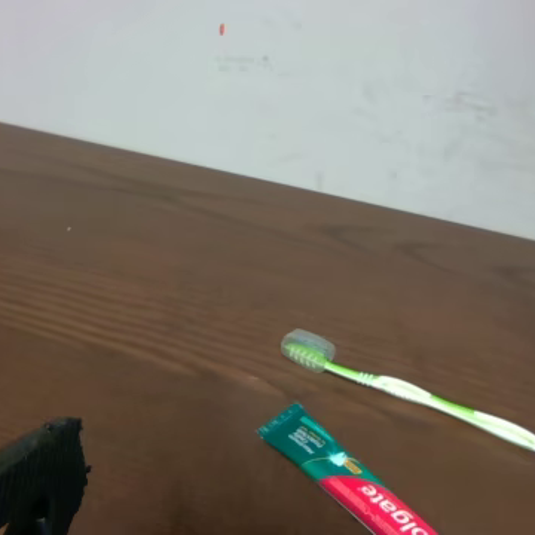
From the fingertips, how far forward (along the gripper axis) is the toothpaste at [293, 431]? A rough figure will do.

15 cm

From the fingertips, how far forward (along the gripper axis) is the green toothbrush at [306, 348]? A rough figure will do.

22 cm

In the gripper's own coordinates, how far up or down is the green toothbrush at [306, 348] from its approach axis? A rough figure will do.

14 cm down

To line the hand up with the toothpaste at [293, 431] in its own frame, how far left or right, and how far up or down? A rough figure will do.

1 cm left; 14 cm down

